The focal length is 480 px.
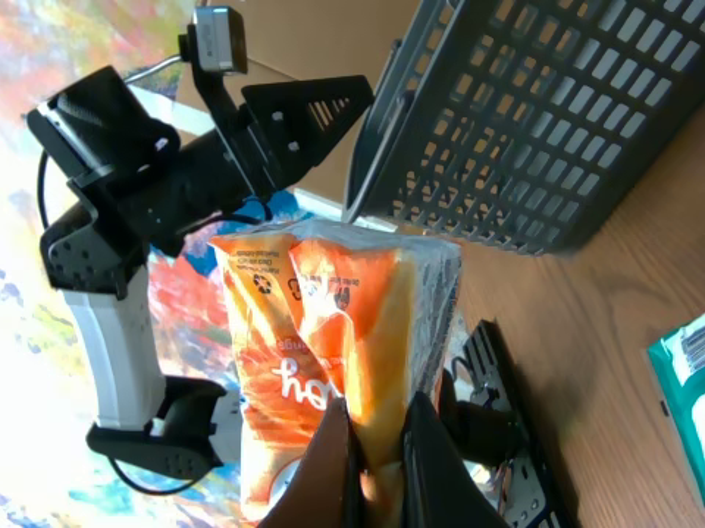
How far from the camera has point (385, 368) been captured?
8.1 cm

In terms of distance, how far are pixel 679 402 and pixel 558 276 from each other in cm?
25.2

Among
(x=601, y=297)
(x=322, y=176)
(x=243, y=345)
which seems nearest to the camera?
(x=243, y=345)

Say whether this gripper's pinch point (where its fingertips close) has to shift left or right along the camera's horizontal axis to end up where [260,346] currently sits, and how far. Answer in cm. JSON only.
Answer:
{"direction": "left", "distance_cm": 2.5}

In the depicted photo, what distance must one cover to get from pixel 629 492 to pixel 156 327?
1064 millimetres

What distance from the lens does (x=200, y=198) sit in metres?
0.354

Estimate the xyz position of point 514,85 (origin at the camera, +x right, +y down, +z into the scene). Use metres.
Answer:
(0.152, -0.167, 0.437)

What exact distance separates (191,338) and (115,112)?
3.089 ft

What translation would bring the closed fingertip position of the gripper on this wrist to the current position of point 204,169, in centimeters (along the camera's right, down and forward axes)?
(-10.9, -10.2, 25.1)

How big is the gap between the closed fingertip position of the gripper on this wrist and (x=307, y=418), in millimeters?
21

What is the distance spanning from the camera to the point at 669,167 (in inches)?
18.55

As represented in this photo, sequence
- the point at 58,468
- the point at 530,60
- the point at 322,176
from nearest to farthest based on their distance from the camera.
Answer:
the point at 530,60
the point at 322,176
the point at 58,468

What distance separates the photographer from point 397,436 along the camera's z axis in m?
0.082

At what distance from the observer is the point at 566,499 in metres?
0.454

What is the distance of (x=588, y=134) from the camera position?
0.469m

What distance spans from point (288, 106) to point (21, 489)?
60.54 inches

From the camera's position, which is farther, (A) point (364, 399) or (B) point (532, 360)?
(B) point (532, 360)

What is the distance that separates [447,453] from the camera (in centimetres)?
6.8

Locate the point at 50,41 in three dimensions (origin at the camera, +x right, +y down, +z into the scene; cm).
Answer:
(-54.3, -40.1, 87.2)

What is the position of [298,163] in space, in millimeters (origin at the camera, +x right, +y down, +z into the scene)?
(-35, -66, 316)

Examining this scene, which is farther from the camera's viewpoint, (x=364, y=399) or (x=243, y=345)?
(x=243, y=345)

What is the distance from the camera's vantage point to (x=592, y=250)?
541 millimetres

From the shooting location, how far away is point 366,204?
0.498 meters

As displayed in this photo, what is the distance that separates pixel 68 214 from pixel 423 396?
370 mm

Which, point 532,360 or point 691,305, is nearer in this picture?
point 691,305

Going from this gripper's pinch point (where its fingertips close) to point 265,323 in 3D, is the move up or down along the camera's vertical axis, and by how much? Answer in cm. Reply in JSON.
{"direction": "up", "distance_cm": 2.1}

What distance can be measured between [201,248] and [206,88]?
79.5 centimetres
